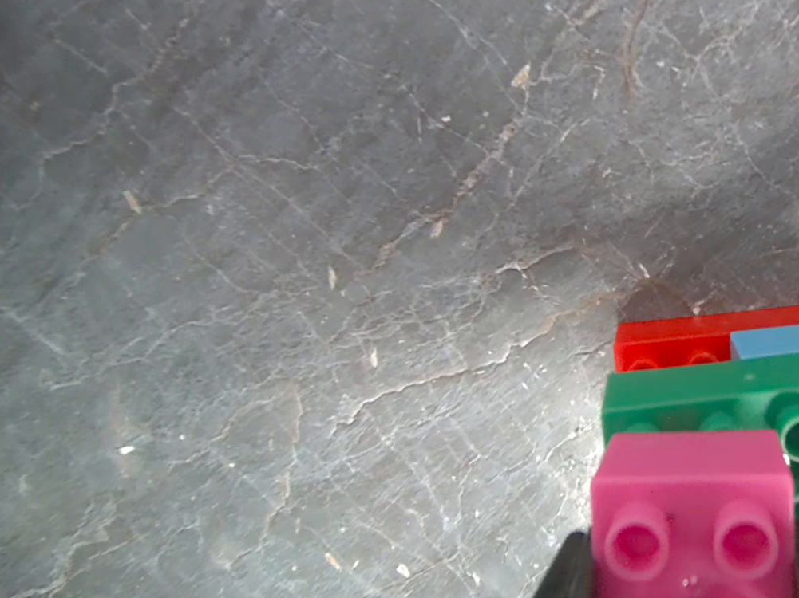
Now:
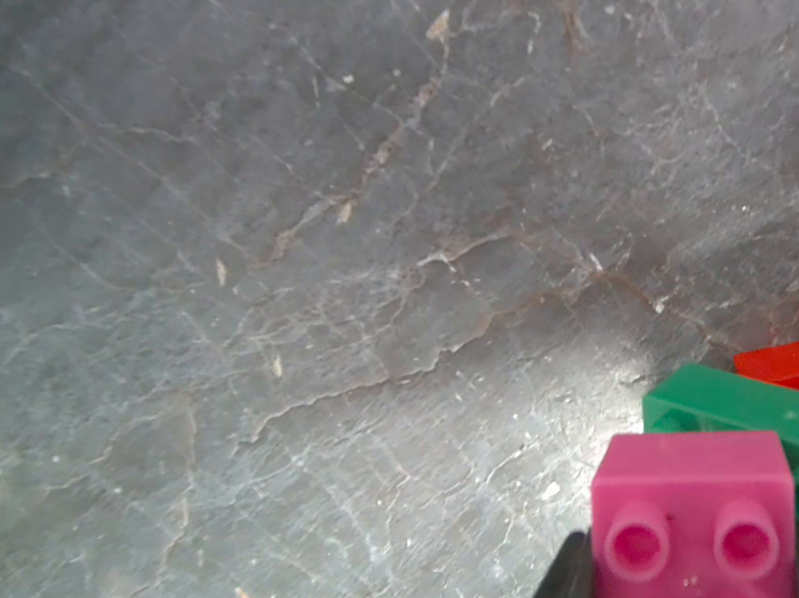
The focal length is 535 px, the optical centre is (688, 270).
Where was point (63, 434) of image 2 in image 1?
[190, 415]
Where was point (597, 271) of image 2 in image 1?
[645, 278]
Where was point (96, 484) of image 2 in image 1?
[214, 459]
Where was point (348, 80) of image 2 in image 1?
[446, 119]
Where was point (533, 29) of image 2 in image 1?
[598, 79]
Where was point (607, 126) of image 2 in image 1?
[656, 158]
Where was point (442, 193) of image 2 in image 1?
[518, 212]
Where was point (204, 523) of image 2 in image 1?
[303, 495]
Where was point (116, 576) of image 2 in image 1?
[225, 541]
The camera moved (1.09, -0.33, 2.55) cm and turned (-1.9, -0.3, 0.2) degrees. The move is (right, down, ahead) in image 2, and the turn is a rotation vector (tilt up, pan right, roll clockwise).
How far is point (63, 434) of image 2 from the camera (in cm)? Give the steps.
In image 1: (190, 415)
Lens distortion: small, but non-square pixels can throw off triangulation
Depth ~ 13.4 cm
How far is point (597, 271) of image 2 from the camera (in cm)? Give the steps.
In image 1: (645, 278)
Lens distortion: small
Corrected for the turn = (645, 278) rotated by (1.9, 0.3, -0.2) degrees = (648, 260)
Parallax in x = 648 - 597 = 51 px
Pixels from centre = 648 - 688 = -40 px
Depth = (focal length * move right - pixels from centre * move ahead) / parallax = (535 * 1.09 - (-40) * 2.55) / 51 = (583.15 - (-102)) / 51 = 685.15 / 51 = 13.4 cm
